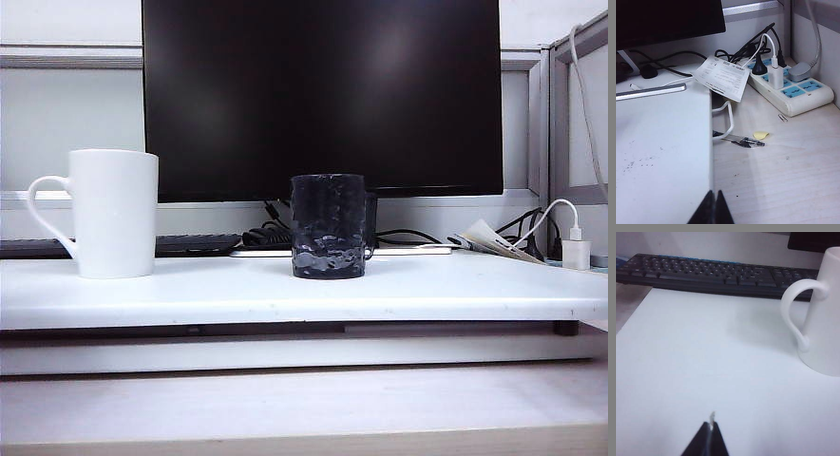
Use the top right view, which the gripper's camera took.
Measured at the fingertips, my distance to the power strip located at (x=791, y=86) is 0.363 m.
